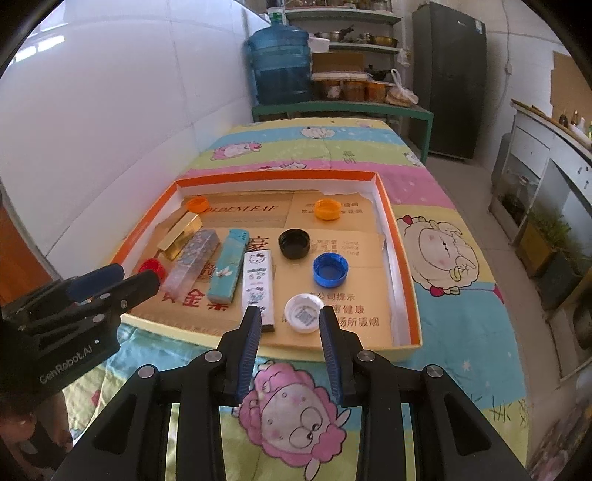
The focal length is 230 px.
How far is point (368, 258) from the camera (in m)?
0.21
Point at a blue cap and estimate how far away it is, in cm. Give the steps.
Position in the image: (329, 268)
Edges: (313, 270), (348, 270)
Apparent size = 348 - 313 = 35 px
True size: about 3.1 cm
Distance from the camera = focal length * true size / apparent size = 230 * 3.1 / 35 = 20.4 cm
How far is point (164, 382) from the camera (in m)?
0.06
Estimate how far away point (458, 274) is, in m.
0.19
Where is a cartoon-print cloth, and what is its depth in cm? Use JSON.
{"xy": [288, 430], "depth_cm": 11.8}
